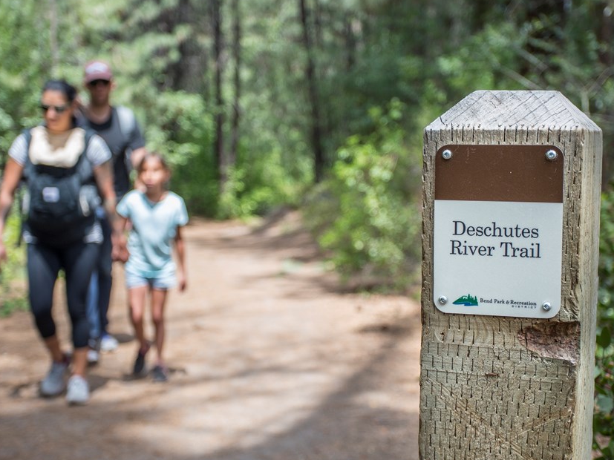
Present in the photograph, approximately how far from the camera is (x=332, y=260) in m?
12.5

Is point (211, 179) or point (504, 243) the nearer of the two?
point (504, 243)

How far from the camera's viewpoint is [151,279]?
614 centimetres

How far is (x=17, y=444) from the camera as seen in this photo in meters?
4.95

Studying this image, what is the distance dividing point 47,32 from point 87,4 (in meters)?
2.06

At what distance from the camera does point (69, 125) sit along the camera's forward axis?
567 cm

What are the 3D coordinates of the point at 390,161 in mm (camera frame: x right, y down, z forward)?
(1030, -849, 10198)

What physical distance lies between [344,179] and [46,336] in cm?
615

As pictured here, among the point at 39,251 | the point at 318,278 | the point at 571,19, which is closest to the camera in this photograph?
the point at 39,251

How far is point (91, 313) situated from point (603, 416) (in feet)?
17.7

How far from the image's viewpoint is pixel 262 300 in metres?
10.5

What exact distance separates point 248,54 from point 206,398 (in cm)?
2847

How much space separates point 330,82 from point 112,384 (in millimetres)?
16803

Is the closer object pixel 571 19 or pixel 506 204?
pixel 506 204

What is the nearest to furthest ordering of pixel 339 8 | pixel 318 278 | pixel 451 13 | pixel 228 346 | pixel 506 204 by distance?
pixel 506 204, pixel 228 346, pixel 318 278, pixel 451 13, pixel 339 8

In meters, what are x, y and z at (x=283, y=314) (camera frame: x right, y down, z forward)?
(-0.27, 0.96, 9.31)

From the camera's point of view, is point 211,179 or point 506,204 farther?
point 211,179

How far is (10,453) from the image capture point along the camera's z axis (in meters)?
4.81

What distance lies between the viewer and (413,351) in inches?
287

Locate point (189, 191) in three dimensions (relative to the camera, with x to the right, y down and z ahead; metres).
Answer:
(-4.08, -1.35, 29.04)

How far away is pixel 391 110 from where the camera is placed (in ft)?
36.1

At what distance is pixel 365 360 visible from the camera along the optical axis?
7138mm

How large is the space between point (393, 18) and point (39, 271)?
14352 mm
